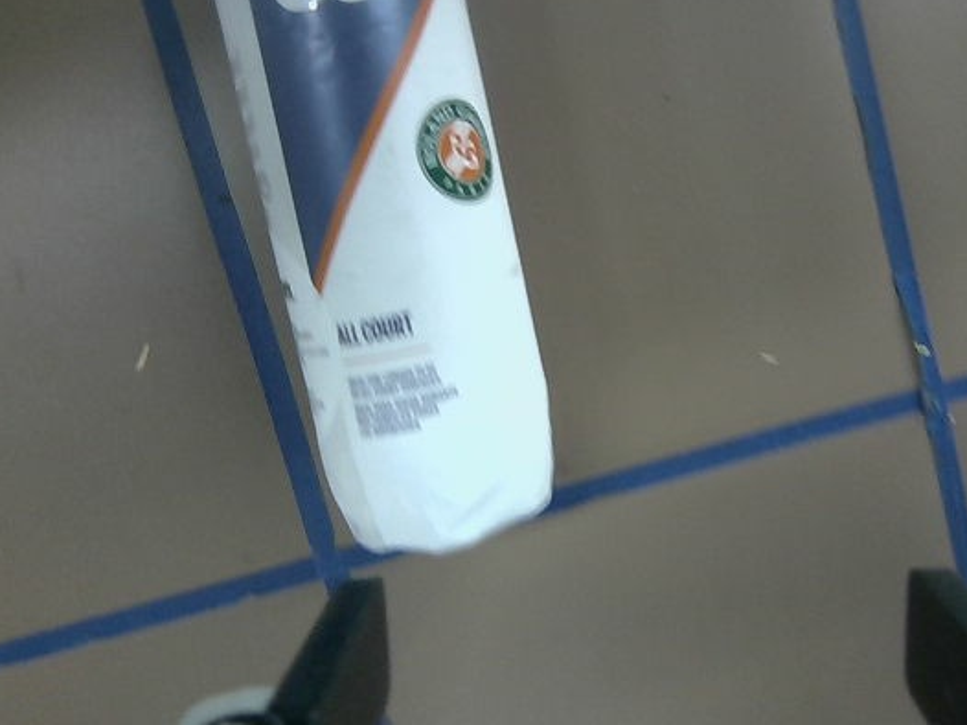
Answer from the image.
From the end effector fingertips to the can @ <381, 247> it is 121 millimeters.
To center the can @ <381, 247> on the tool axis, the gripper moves 67 millimeters left and 60 millimeters up.
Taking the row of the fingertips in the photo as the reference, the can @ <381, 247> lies above it.
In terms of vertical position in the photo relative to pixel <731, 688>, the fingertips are further up.
